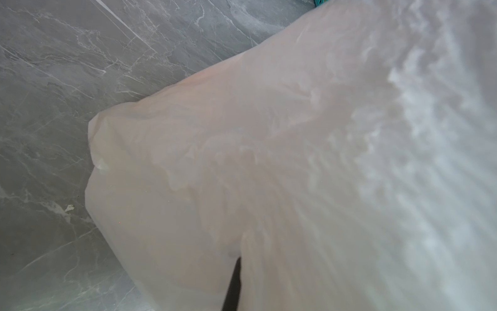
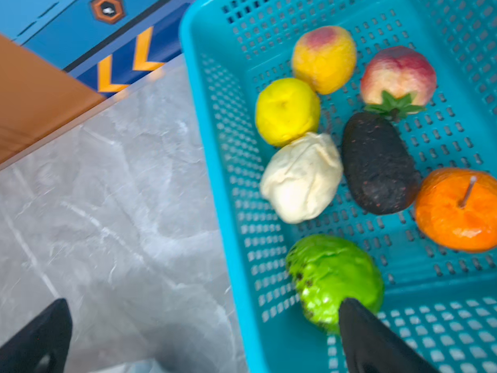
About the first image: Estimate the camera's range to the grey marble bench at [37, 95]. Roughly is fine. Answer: Around 229 mm.
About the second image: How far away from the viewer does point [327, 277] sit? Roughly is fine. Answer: Around 229 mm.
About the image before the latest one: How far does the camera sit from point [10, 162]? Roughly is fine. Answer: Around 209 mm.
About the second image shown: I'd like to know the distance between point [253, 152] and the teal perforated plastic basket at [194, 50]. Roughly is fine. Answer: Around 123 mm.
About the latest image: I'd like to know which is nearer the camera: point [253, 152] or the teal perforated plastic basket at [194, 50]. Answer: The teal perforated plastic basket at [194, 50].
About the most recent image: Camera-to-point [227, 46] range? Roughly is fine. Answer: Around 316 mm.
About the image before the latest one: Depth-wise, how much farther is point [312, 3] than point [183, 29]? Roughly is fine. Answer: Around 138 mm.
